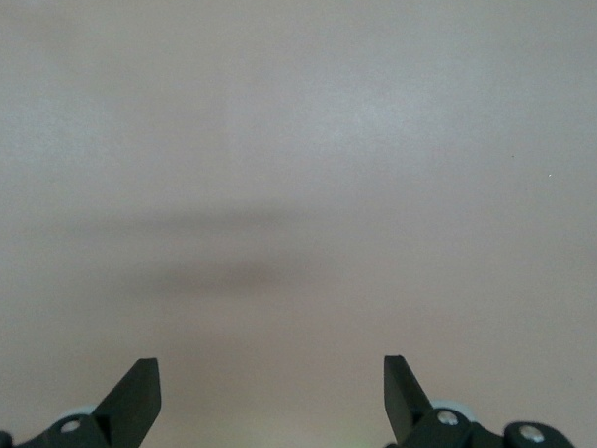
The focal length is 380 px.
How long would a straight line from the point at x=385, y=99 to the point at x=281, y=179 be (centimetres)? Just the number. Answer: 20.0
how far apart the point at x=288, y=438 and the point at x=394, y=270
Give it in centimetres. Just the number. Answer: 36.6
Estimate, in the real 3D scene, the distance from the point at x=155, y=194 to the point at x=488, y=325. Give it in centimetres. Just the number. Answer: 59.5
